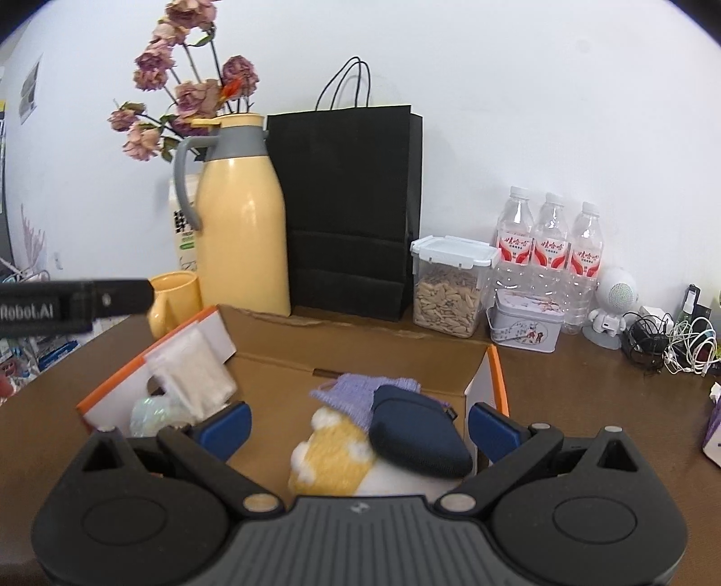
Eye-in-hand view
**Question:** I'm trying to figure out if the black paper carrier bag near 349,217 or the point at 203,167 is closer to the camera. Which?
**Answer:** It's the point at 203,167.

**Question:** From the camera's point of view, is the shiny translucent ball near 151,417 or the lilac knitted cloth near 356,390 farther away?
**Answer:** The lilac knitted cloth is further away.

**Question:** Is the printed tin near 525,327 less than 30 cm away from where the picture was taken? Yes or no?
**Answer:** No

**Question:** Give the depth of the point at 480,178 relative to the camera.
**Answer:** Depth: 50.1 cm.

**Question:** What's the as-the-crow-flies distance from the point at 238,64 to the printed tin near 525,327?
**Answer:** Just about 58.2 cm.

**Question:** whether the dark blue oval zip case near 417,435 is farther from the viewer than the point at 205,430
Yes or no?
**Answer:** Yes

